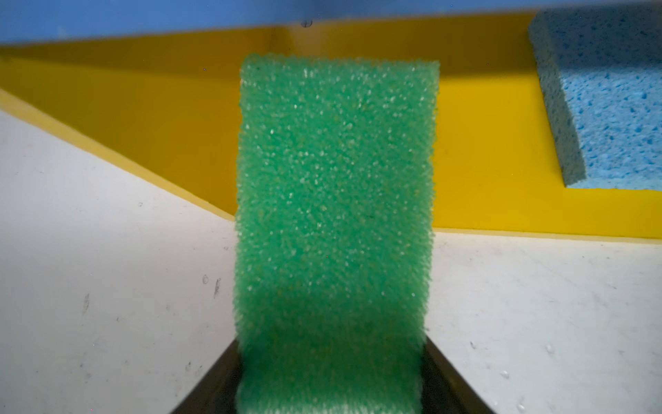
* **greater camera distance (the green sponge near [335, 221], point [567, 204]):** Point [567, 204]
* **point [161, 85] distance from lens:** 9.6 cm
* **point [267, 114] or point [137, 370] farther away:** Point [137, 370]
* **nearest pick (point [323, 186], point [507, 242]):** Point [323, 186]
* **the yellow bottom board near [501, 161] camera range:** 14.6 cm
* **depth at point [160, 347]:** 15.0 cm
